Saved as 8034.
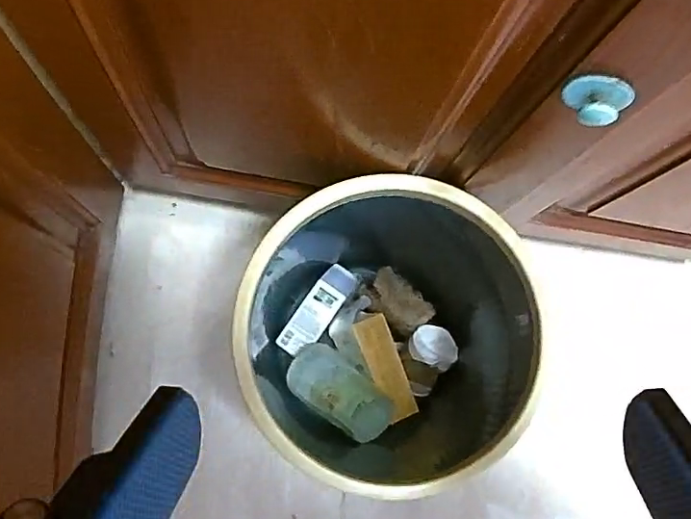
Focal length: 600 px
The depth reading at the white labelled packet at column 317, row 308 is 58.8 cm.
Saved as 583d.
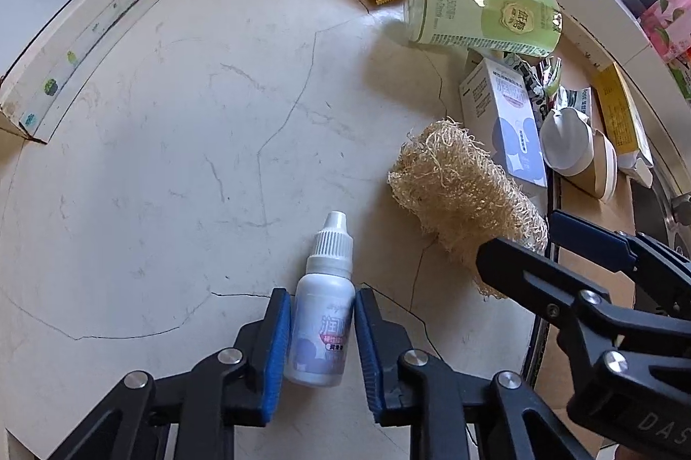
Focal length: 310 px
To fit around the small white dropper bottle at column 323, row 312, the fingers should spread 2.3 cm.
